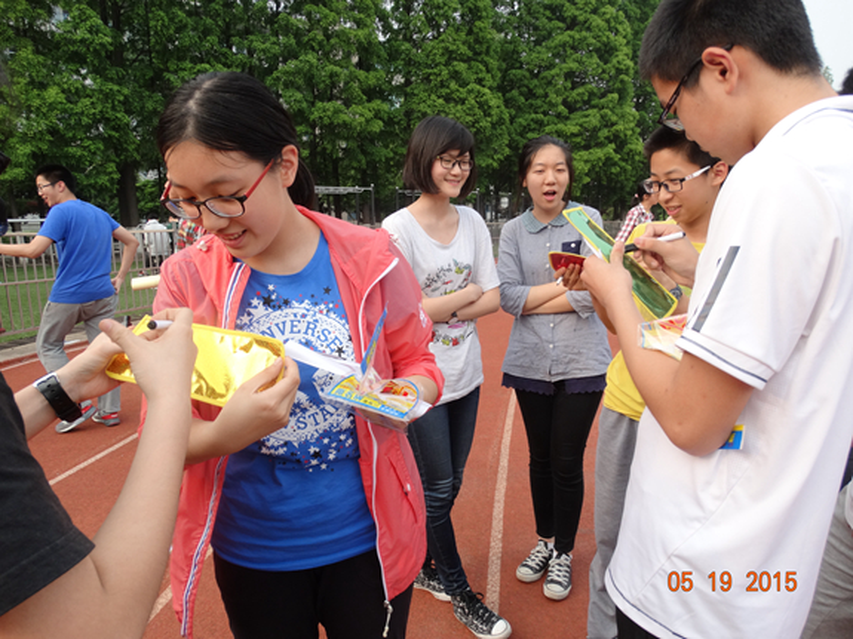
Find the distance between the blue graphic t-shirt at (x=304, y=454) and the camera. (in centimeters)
107.2 cm

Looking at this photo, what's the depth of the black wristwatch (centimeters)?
89.1 cm

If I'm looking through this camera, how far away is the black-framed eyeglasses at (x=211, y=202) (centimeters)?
100.3 cm

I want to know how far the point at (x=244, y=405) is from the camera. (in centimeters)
88.1 cm

